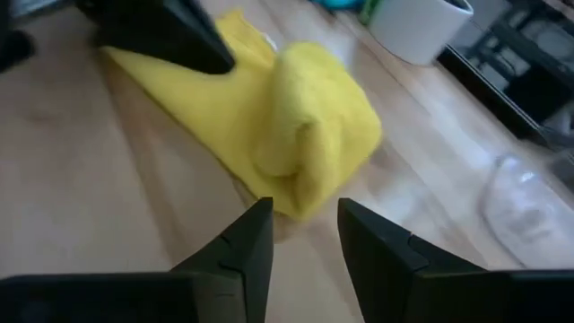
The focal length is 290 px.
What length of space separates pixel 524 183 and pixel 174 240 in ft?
1.08

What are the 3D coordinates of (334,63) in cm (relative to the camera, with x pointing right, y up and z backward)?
(3.1, 6.2, -18.7)

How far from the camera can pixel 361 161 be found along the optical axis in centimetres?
17.2

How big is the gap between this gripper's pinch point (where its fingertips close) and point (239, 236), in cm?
4.2

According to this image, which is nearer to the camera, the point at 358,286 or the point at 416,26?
the point at 358,286

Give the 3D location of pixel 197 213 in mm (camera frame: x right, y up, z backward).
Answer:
(-44, -27, -146)

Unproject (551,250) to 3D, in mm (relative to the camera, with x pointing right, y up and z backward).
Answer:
(219, -75, -238)

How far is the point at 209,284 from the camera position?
0.04 m

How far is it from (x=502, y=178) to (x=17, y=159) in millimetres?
362

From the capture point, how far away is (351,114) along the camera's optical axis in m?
0.17

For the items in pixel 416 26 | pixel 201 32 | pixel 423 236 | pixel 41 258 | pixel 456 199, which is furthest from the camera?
pixel 416 26

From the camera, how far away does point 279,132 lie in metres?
0.15

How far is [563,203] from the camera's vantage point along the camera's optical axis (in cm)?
29.5

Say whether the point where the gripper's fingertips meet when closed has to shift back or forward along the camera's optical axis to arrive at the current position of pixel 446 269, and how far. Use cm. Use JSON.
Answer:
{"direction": "back", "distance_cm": 5.2}

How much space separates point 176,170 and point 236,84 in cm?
7.5

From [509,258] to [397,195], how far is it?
0.322 ft

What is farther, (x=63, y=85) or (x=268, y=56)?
(x=268, y=56)

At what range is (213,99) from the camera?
0.607 ft

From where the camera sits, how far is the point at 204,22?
18.0 cm

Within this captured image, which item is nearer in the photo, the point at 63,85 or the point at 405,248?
the point at 405,248

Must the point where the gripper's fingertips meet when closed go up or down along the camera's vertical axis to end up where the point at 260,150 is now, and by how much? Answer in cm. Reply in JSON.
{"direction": "up", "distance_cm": 2.4}

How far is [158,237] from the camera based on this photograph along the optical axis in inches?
5.22

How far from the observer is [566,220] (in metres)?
0.28

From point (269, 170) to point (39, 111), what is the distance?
4.78 inches

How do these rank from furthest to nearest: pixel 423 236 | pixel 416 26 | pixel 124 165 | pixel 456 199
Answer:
pixel 416 26, pixel 456 199, pixel 423 236, pixel 124 165

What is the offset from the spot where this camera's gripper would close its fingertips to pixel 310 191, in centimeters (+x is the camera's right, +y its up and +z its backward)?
(0.2, 0.2, -4.2)

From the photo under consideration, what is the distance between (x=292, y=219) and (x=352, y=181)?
5.8cm
